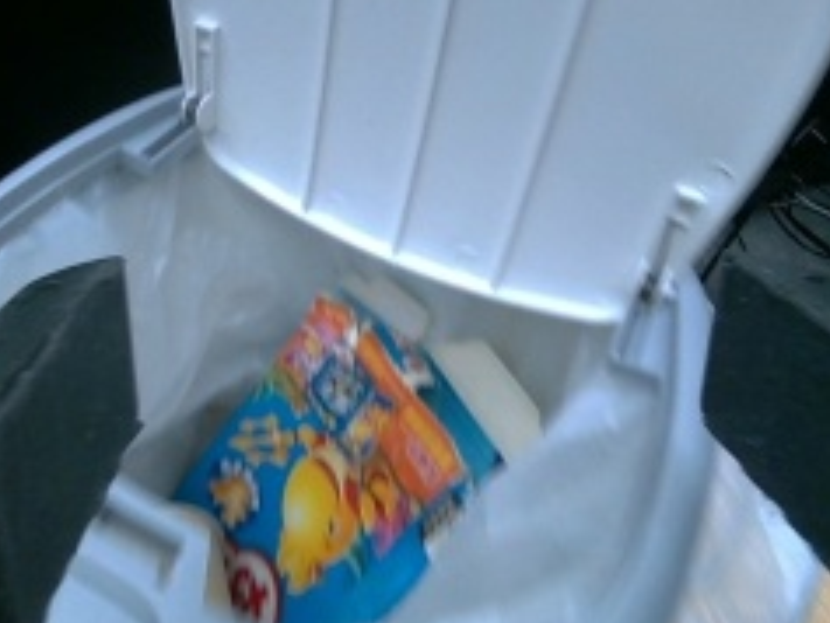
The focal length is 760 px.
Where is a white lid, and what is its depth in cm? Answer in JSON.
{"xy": [523, 5], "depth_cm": 18.5}
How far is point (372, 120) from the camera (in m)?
0.222
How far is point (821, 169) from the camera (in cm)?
180.4
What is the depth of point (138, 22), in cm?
152.9
